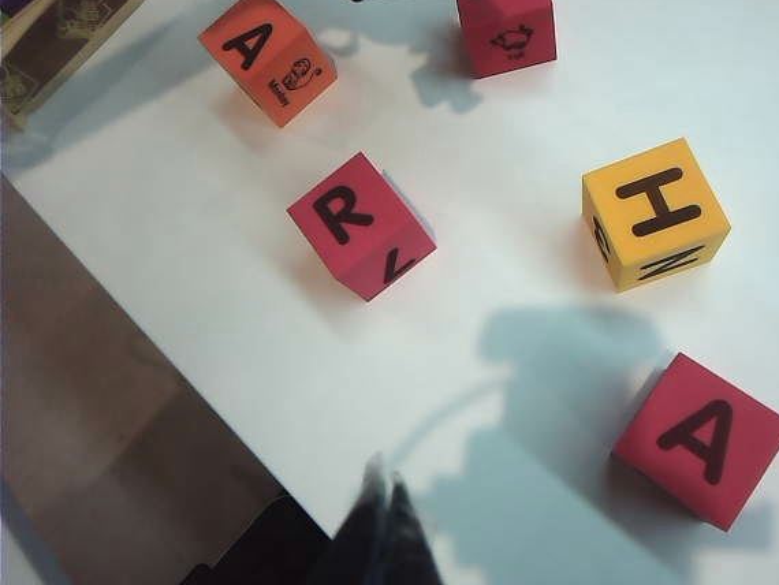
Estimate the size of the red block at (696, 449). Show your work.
Actual span ≈ 5.0 cm
Edge pixels: (670, 491), (735, 387)
Span in the image = √((735 − 670)² + (491 − 387)²) = 123 px
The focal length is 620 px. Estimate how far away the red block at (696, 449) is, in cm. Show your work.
Depth = focal length × actual span / span in the image = 620 × 5.0 / 123 = 25.2 cm
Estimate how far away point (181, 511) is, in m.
1.118
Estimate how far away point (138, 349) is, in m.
1.233
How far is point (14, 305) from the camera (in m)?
1.337
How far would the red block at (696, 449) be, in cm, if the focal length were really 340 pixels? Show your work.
Depth = focal length × actual span / span in the image = 340 × 5.0 / 123 = 13.8 cm
